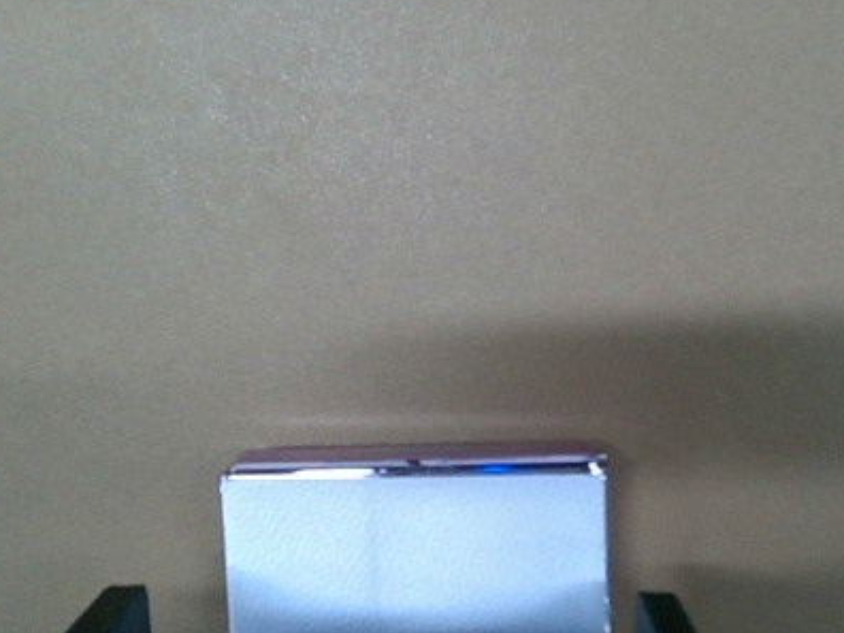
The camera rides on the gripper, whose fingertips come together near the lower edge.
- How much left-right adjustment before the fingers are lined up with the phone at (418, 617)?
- 0.4 cm right
